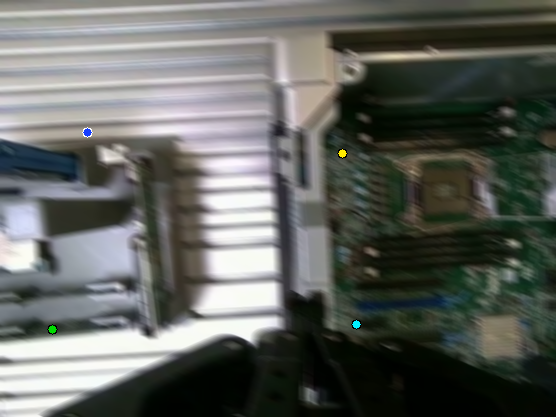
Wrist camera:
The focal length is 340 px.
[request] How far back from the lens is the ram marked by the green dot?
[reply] The ram marked by the green dot sits about 0.36 metres away.
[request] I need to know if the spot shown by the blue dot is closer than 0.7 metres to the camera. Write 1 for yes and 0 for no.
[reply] 1
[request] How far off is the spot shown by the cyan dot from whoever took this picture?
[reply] I'd estimate 0.37 metres.
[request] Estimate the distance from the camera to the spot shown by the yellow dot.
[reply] Estimated at 0.36 metres.
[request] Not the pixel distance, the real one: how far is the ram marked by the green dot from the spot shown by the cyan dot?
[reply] Estimated: 0.32 metres.
